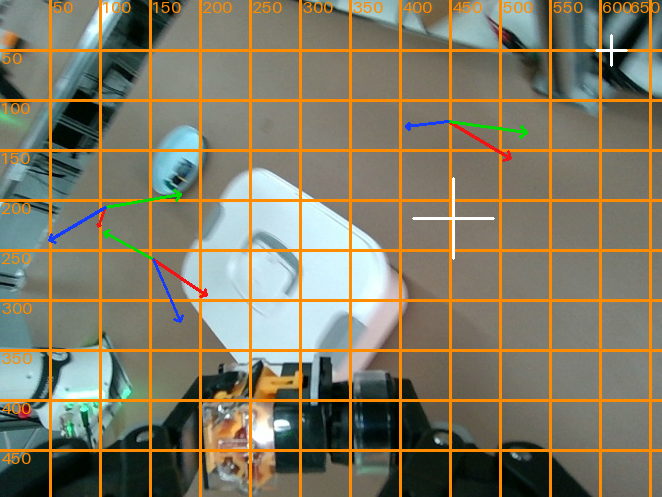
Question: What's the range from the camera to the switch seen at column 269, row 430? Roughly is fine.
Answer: I'd estimate 5 inches.

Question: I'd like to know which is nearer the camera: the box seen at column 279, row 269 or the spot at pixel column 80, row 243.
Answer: The box seen at column 279, row 269, it seems.

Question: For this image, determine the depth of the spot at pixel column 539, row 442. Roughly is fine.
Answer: That's 18 inches.

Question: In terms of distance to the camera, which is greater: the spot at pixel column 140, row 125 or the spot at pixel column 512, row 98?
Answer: the spot at pixel column 140, row 125

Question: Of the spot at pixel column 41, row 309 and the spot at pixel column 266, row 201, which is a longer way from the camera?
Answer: The spot at pixel column 41, row 309 is further.

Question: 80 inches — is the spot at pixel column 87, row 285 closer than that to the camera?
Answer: Yes

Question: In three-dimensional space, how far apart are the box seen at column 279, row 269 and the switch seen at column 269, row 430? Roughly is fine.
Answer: Looks like 16 inches.

